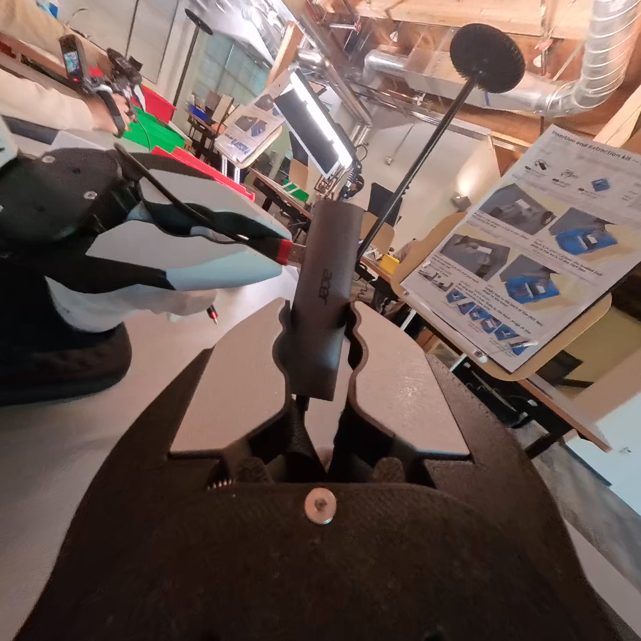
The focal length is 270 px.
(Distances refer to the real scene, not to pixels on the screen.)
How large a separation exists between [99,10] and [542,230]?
7.087 m

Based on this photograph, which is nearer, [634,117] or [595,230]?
[595,230]

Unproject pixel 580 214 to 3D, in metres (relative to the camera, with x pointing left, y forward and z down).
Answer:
(-0.477, 0.493, -0.194)

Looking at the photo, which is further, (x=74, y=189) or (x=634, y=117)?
(x=634, y=117)

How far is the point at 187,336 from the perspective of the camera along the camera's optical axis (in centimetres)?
35.4

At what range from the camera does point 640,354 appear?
388.8 centimetres

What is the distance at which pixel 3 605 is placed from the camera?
13.3 cm

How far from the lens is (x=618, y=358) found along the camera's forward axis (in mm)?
4315

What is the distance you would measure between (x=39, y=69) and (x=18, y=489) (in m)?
1.619

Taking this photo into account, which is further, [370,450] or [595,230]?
[595,230]

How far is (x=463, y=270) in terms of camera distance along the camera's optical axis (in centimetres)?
56.6

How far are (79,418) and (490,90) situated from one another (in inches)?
85.15

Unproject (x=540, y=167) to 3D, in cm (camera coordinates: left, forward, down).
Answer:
(-44.5, 54.5, -31.0)

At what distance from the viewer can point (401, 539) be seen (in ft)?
0.150

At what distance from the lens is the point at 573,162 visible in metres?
0.521

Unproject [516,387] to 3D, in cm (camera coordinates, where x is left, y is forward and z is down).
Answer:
(-109.7, 150.7, 37.3)

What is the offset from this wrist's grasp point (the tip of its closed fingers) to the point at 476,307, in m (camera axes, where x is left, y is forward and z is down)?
(-0.311, 0.390, -0.017)

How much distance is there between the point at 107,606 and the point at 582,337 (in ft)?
21.603

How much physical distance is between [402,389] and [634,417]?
16.196ft

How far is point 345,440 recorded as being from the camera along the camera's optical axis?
0.344 m

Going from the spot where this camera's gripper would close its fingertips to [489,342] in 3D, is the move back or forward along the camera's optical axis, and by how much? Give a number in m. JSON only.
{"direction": "forward", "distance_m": 0.362}

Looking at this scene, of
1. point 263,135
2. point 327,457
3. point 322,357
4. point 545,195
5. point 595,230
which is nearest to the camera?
point 322,357

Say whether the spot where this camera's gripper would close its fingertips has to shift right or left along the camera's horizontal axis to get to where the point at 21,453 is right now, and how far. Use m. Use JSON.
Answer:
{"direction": "left", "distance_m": 0.199}

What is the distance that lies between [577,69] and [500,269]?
389.0 cm

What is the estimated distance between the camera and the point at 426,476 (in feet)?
0.196

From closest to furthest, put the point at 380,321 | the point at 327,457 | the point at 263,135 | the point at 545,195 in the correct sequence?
1. the point at 380,321
2. the point at 327,457
3. the point at 545,195
4. the point at 263,135

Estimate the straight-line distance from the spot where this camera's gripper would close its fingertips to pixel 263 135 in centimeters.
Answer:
118.1
